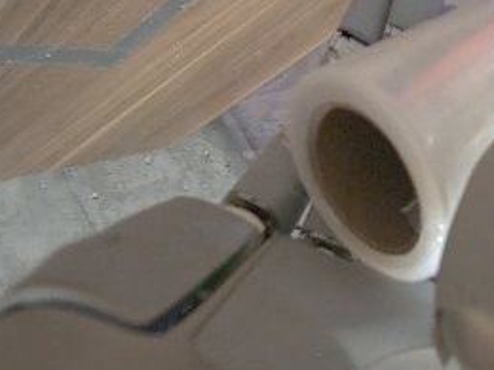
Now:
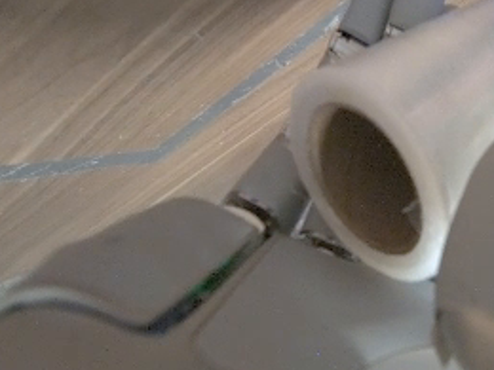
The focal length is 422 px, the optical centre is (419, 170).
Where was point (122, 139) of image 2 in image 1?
[73, 31]
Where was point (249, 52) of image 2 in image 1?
out of view
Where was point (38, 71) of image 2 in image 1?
out of view
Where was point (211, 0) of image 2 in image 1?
out of view
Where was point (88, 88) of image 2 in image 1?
out of view
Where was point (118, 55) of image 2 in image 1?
out of view
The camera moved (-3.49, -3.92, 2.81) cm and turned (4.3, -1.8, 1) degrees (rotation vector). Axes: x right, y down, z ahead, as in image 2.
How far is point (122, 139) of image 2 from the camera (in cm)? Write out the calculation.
Same point in image 1: (73, 31)
Lens distortion: small, but non-square pixels can throw off triangulation
Depth: about 24.6 cm
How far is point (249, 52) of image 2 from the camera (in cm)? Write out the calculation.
Same point in image 1: out of view, so can't triangulate
Depth: about 23.3 cm
